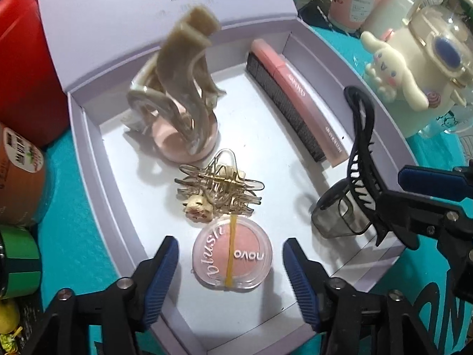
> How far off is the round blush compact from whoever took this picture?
Approximately 140 mm
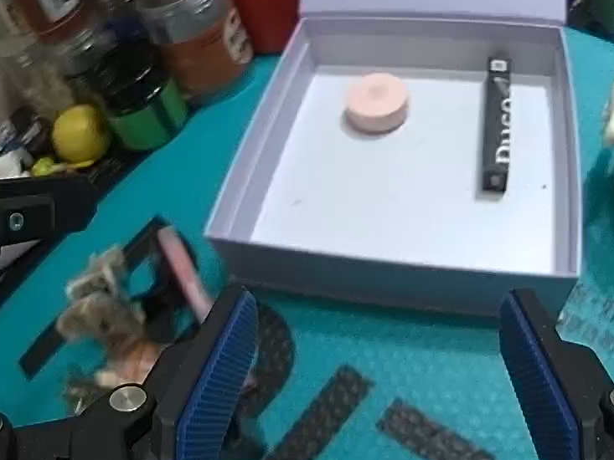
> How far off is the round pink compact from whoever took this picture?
Approximately 404 mm
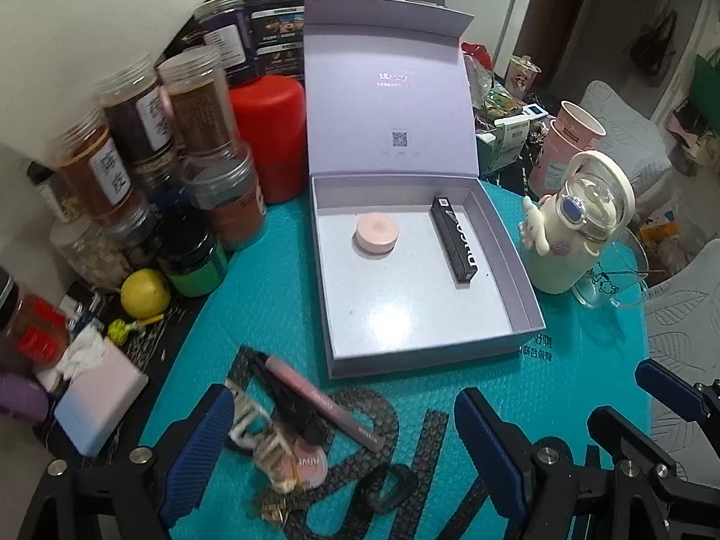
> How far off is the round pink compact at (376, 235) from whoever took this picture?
Approximately 366 mm
